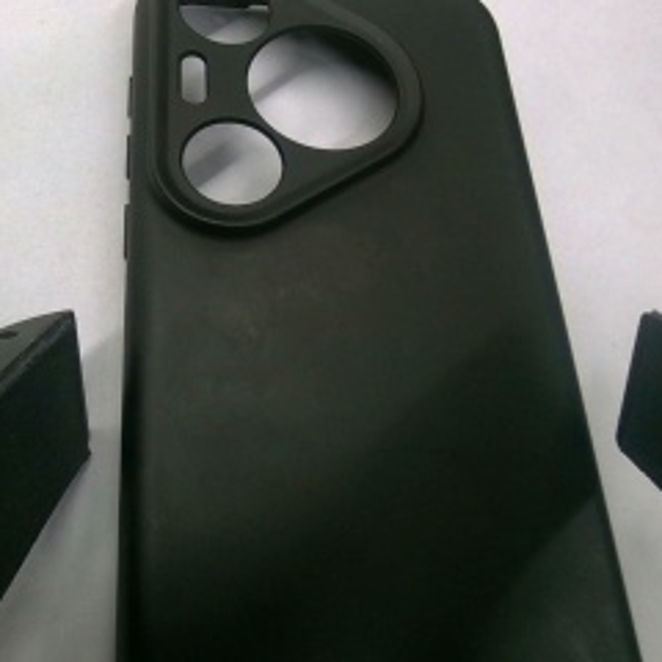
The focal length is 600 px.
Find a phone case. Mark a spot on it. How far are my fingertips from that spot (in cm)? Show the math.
Where the fingertips would meet: pixel (340, 371), depth ≈ 11.4 cm
Phone case: pixel (354, 359), depth ≈ 9.8 cm
Forward = object depth - fingertip depth = 9.8 - 11.4 = -1.6 cm
Right of the fingertips ≈ 0.1 cm
Down from the fingertips ≈ -0.3 cm
Straight-line distance = √(forward² + right² + down²) = √((-1.6)² + 0.1² + (-0.3)²) = 1.6 cm
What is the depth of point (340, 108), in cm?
12.8
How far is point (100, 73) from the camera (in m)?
0.122
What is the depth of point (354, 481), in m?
0.092
